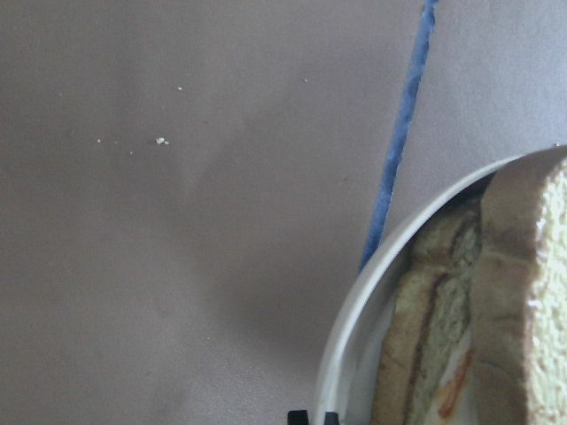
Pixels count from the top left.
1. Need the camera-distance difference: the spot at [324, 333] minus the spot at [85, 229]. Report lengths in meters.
0.057
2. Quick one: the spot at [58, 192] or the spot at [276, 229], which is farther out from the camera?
spot at [276, 229]
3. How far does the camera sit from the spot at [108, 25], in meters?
0.167
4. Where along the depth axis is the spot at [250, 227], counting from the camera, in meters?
0.206
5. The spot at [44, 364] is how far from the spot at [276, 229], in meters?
0.122
